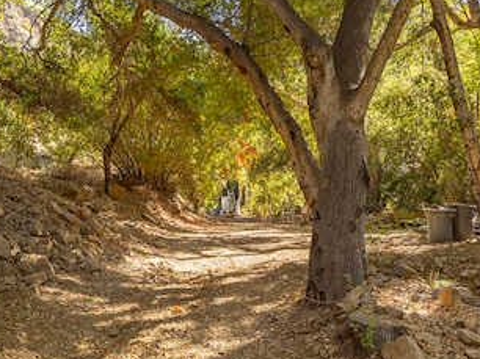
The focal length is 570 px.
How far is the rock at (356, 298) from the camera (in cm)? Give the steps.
Endpoints: (341, 308), (373, 292)
True size ≈ 30.8 cm
Size in the image = √((373 − 341)² + (308 − 292)²) = 36 px
Depth = focal length × true size ÷ size in the image = 570 × 30.8 ÷ 36 = 487.7 cm
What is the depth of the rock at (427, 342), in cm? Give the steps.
Endpoints: (411, 337), (443, 345)
True size ≈ 23.8 cm
Size in the image = √((443 − 411)² + (345 − 337)²) = 33 px
Depth = focal length × true size ÷ size in the image = 570 × 23.8 ÷ 33 = 411.1 cm
